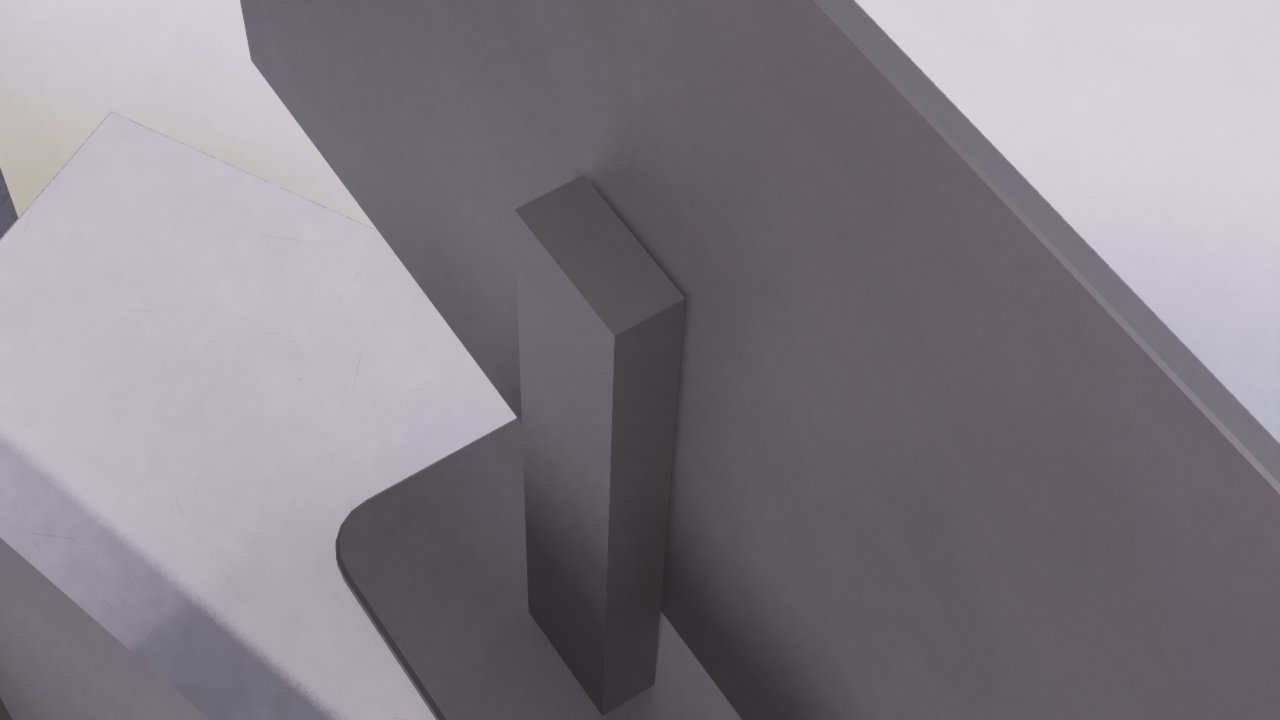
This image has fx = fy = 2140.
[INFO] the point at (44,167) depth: 177.0 centimetres
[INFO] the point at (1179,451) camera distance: 43.9 centimetres
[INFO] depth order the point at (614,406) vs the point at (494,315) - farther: the point at (494,315)
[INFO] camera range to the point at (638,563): 75.7 centimetres
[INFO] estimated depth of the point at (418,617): 87.0 centimetres
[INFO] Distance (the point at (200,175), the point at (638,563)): 35.9 centimetres
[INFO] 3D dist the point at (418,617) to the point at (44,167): 102.0 centimetres
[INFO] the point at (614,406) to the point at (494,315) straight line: 16.7 centimetres
